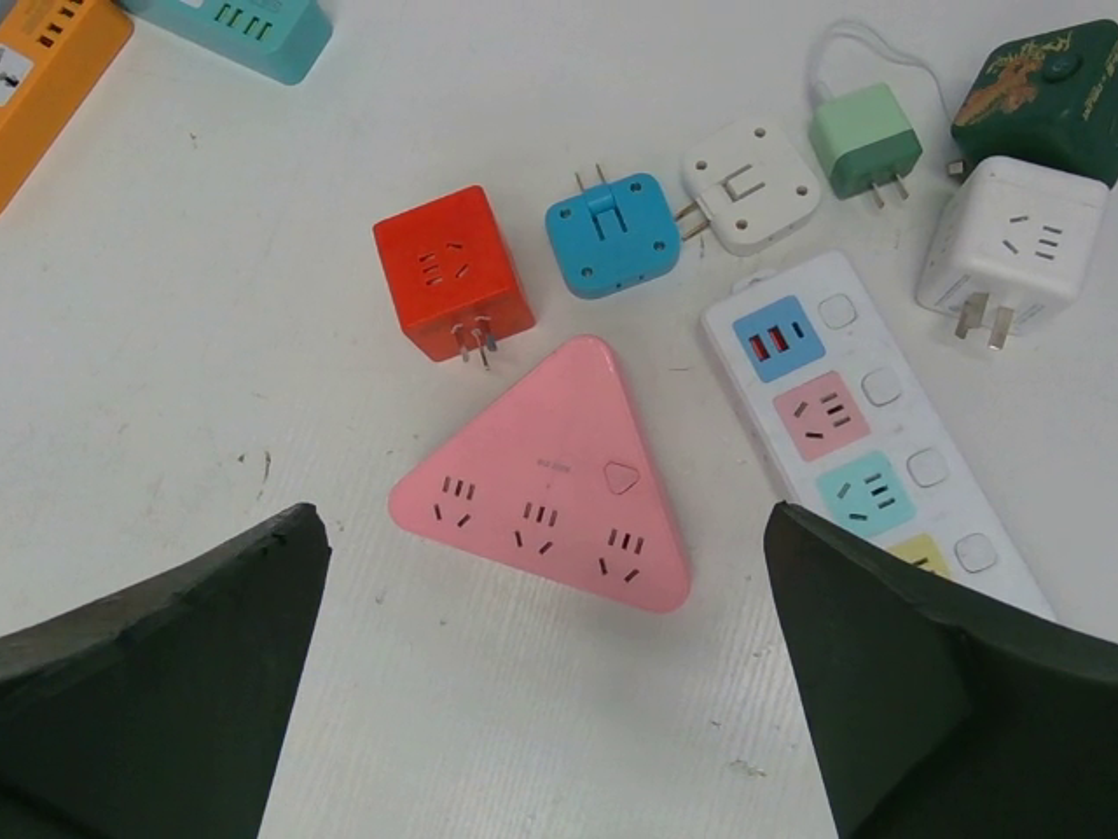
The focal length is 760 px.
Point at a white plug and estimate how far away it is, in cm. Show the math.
Pixel: (1024, 214)
Edge pixels: (987, 324), (1040, 166)
Size in the image = √((1040 - 987)² + (324 - 166)²) = 167 px
True size ≈ 7.1 cm
Distance = focal length × true size / size in the image = 760 × 7.1 / 167 = 32.3 cm
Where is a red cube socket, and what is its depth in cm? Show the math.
Pixel: (463, 310)
Edge pixels: (395, 307), (511, 262)
Size in the image = √((511 - 395)² + (307 - 262)²) = 124 px
True size ≈ 5.9 cm
Distance = focal length × true size / size in the image = 760 × 5.9 / 124 = 36.2 cm
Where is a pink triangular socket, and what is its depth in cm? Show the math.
Pixel: (535, 493)
Edge pixels: (484, 413), (649, 610)
Size in the image = √((649 - 484)² + (610 - 413)²) = 257 px
True size ≈ 12.0 cm
Distance = focal length × true size / size in the image = 760 × 12.0 / 257 = 35.5 cm
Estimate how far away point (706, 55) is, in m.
0.426
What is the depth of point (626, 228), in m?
0.398
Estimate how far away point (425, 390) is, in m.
0.410
